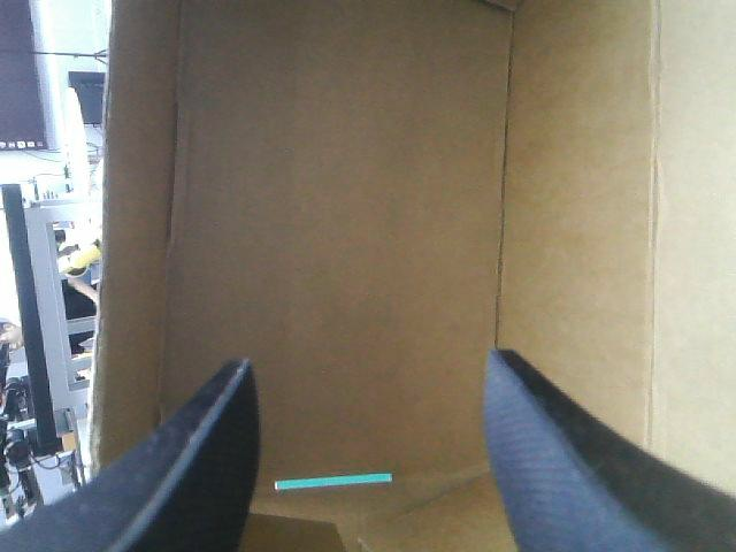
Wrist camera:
Point (698, 499) is how far from the camera? Give it in mm.
66 millimetres

From this vantage point, how far off is point (185, 507)? Give it in mm.
77 millimetres

What's the camera depth reading for point (611, 523)? Give it in mm.
63 millimetres

how far point (146, 464) from point (568, 491)
Give it in mm.
57 millimetres

